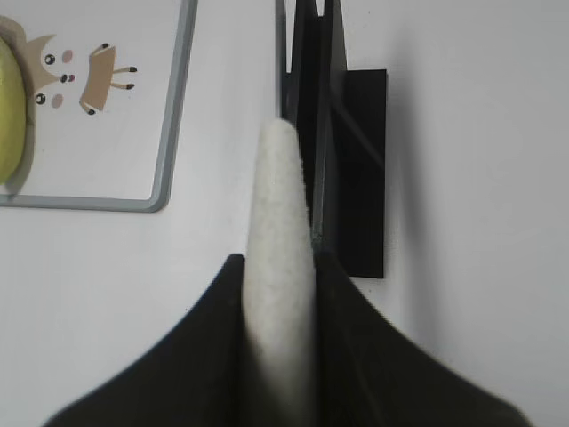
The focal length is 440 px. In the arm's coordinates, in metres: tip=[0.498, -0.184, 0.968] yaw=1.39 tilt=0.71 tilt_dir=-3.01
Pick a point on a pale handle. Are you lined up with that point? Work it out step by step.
Pale handle: at (280, 258)
Spot straight below the gripper: (281, 288)
Error right in the image ≈ 0.005 m
Error up in the image ≈ 0.006 m
Image right, in the arm's axes = (cos(yaw), sin(yaw)) = (cos(1.39), sin(1.39)) = (0.180, 0.984)
Image up, in the arm's axes = (-sin(yaw), cos(yaw)) = (-0.984, 0.180)
Move = error right * image right + error up * image up = 0.005 * (0.180, 0.984) + 0.006 * (-0.984, 0.180) = (-0.005, 0.006) m
Target = tip + move = (0.498, -0.184) + (-0.005, 0.006) = (0.493, -0.178) m
Distance to move = sqrt((-0.005)^2 + 0.006^2) = 0.008 m
Lined up (within 0.02 m)? 0.008 < 0.02, so yes
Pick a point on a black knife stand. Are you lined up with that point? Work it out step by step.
Black knife stand: at (332, 134)
Spot straight below the gripper: (281, 288)
Error right in the image ≈ 0.005 m
Error up in the image ≈ 0.080 m
Image right, in the arm's axes = (cos(yaw), sin(yaw)) = (cos(1.39), sin(1.39)) = (0.180, 0.984)
Image up, in the arm's axes = (-sin(yaw), cos(yaw)) = (-0.984, 0.180)
Move = error right * image right + error up * image up = 0.005 * (0.180, 0.984) + 0.080 * (-0.984, 0.180) = (-0.078, 0.019) m
Target = tip + move = (0.498, -0.184) + (-0.078, 0.019) = (0.420, -0.165) m
Distance to move = sqrt((-0.078)^2 + 0.019^2) = 0.080 m
Lined up (within 0.02 m)? 0.080 >= 0.02, so no
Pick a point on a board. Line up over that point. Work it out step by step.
Board: at (134, 134)
Spot straight below the gripper: (281, 288)
Error right in the image ≈ -0.166 m
Error up in the image ≈ 0.131 m
Image right, in the arm's axes = (cos(yaw), sin(yaw)) = (cos(1.39), sin(1.39)) = (0.180, 0.984)
Image up, in the arm's axes = (-sin(yaw), cos(yaw)) = (-0.984, 0.180)
Move = error right * image right + error up * image up = -0.166 * (0.180, 0.984) + 0.131 * (-0.984, 0.180) = (-0.159, -0.140) m
Target = tip + move = (0.498, -0.184) + (-0.159, -0.140) = (0.339, -0.324) m
Distance to move = sqrt((-0.159)^2 + (-0.140)^2) = 0.212 m
Lined up to begin with (within 0.02 m)? 0.212 >= 0.02, so no
